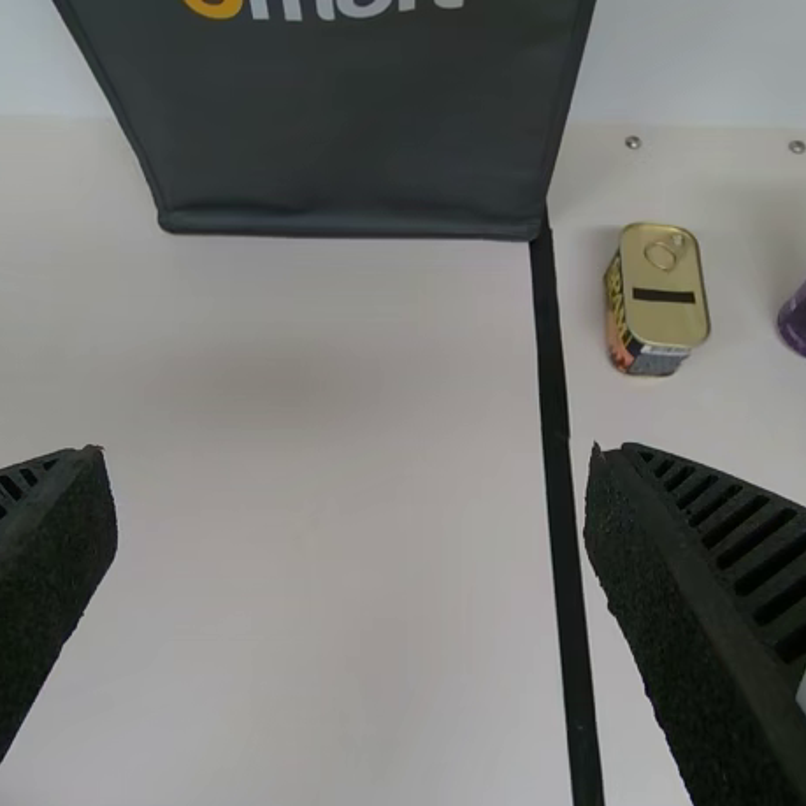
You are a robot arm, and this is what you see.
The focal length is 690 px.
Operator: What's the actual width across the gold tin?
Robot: around 2.5 inches
